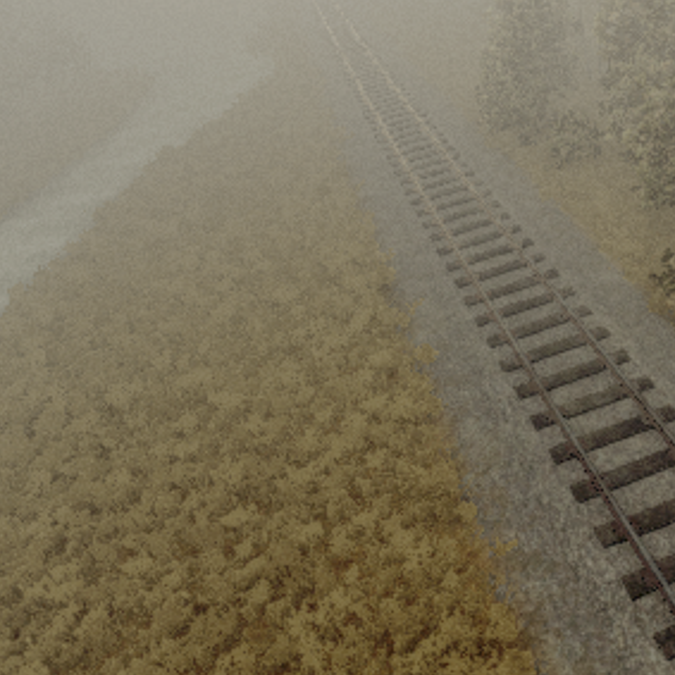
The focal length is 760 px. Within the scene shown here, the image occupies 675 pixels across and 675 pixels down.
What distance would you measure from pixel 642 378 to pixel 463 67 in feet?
93.7

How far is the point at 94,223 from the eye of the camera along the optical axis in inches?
1333

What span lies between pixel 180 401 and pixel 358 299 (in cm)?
540

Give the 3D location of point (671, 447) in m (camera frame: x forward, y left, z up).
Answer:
(13.01, -5.89, -1.91)

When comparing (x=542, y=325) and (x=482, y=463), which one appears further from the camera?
(x=542, y=325)

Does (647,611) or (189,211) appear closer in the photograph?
(647,611)

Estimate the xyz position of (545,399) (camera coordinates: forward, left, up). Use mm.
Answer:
(15041, -4180, -1191)

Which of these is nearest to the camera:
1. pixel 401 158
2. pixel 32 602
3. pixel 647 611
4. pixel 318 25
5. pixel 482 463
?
pixel 647 611

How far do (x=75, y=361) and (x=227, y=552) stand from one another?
32.1 ft

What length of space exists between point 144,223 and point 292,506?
1845cm

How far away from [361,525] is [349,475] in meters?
1.40

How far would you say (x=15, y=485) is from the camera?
62.0 ft

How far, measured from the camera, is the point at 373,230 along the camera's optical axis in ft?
80.6

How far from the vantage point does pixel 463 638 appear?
12036 mm

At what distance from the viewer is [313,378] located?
19.1 m

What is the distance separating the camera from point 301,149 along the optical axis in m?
34.1

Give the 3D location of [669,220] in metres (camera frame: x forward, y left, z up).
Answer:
(20.11, -9.38, 3.28)

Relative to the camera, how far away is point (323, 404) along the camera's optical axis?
59.3ft

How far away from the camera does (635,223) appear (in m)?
20.2

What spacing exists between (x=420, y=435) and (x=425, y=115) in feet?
64.6

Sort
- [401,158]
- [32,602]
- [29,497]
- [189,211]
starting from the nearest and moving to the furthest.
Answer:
[32,602] → [29,497] → [401,158] → [189,211]

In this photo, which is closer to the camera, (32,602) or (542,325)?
(32,602)
